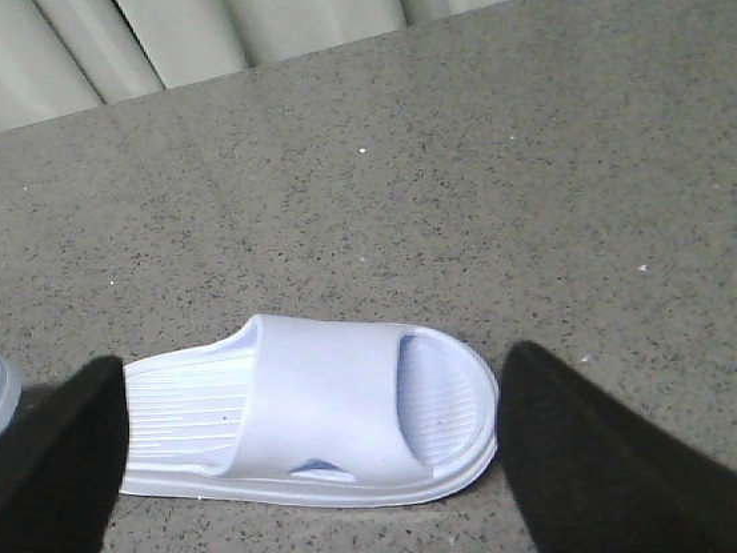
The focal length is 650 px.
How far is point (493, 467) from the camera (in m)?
0.328
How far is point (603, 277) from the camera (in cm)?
38.5
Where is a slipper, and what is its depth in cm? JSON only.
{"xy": [297, 412], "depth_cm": 32.1}
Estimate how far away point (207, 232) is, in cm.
52.2
